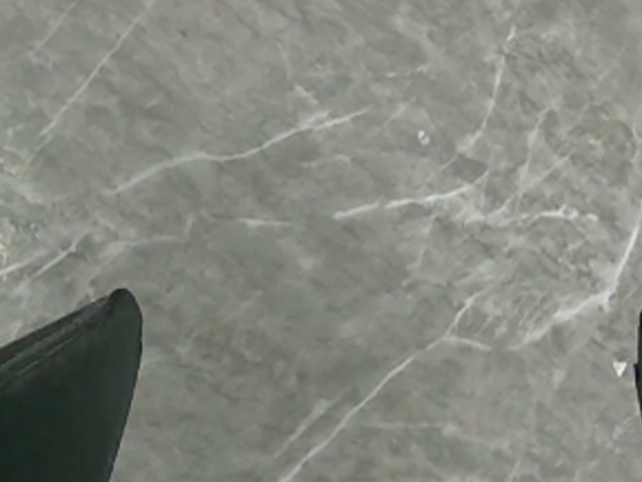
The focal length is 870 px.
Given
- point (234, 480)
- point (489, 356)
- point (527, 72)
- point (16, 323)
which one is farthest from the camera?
point (527, 72)

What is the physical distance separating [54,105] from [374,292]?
16.2cm

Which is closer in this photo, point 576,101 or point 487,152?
point 487,152

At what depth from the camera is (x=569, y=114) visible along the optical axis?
481mm

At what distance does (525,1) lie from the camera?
0.475m

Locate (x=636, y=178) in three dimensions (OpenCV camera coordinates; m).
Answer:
(0.188, -0.037, 0.500)

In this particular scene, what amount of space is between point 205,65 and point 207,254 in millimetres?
83

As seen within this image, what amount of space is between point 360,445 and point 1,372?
12.03 inches

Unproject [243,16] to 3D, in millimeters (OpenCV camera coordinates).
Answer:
(-34, -101, 396)

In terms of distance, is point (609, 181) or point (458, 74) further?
point (609, 181)

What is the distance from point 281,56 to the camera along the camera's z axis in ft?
1.322

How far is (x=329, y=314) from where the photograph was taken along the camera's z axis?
0.401 m

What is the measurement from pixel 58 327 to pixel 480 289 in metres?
0.331

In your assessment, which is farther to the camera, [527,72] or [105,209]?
[527,72]

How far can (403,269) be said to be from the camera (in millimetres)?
421

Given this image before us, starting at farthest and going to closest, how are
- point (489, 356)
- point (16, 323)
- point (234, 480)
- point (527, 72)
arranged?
1. point (527, 72)
2. point (489, 356)
3. point (234, 480)
4. point (16, 323)

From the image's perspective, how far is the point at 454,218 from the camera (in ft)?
1.436

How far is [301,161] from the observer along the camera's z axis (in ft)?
1.321

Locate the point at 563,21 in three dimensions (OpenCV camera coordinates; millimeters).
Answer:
(139, -127, 485)

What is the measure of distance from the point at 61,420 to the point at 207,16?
29.3cm

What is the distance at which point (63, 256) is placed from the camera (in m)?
0.352

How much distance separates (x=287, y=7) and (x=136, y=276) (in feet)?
0.470

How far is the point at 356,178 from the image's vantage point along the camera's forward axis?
41.4 centimetres
